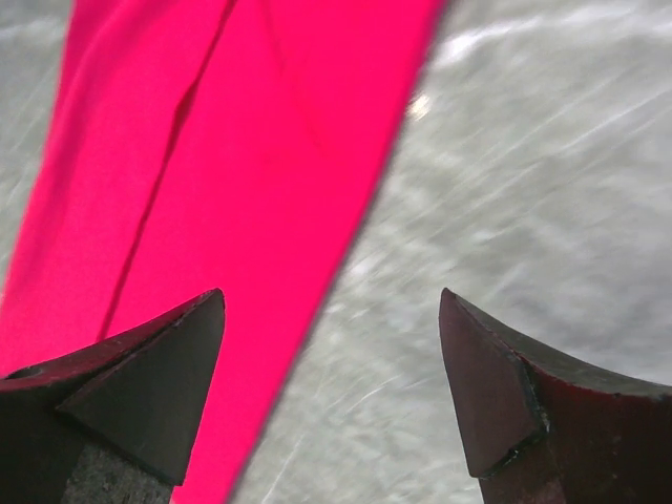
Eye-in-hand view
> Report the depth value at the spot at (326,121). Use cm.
24.8 centimetres
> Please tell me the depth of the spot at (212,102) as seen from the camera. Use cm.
27.2 centimetres
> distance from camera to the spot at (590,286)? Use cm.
22.0 centimetres
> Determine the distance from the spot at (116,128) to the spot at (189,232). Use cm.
9.6 centimetres
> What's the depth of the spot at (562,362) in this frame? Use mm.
83 millimetres
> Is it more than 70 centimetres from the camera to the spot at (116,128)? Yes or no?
No
